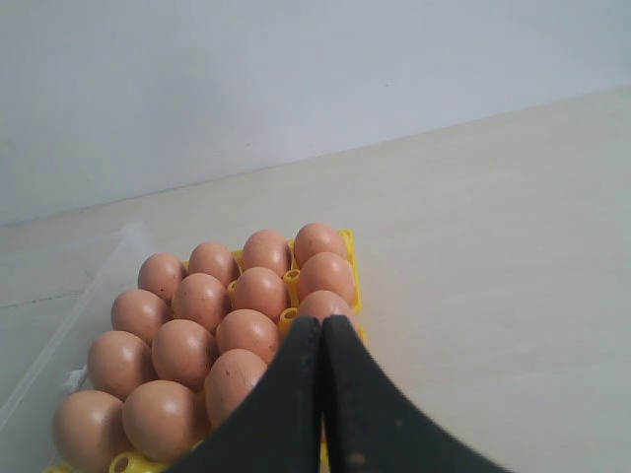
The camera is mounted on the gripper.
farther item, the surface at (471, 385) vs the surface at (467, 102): The surface at (467, 102)
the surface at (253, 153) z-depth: 70.3 centimetres
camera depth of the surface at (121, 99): 65.3 centimetres
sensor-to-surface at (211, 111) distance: 66.6 centimetres
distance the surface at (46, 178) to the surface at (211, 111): 27.0 centimetres
